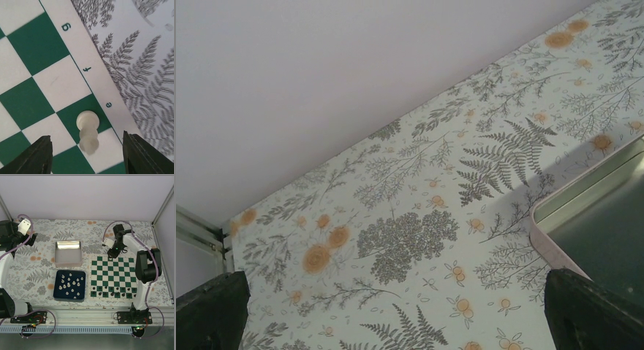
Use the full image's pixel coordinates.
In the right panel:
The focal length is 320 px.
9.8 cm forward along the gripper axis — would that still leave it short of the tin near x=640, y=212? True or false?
True.

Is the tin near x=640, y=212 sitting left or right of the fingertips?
right

